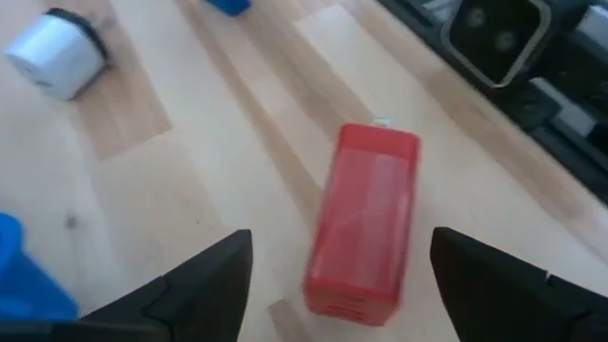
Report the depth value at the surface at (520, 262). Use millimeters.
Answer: 80 mm.
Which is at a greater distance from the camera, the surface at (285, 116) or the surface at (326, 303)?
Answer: The surface at (285, 116).
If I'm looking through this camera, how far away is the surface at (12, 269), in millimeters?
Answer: 97 mm.
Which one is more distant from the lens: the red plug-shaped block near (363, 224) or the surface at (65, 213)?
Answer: The surface at (65, 213).
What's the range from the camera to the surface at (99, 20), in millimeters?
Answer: 235 mm.
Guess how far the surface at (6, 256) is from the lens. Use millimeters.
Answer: 94 mm.
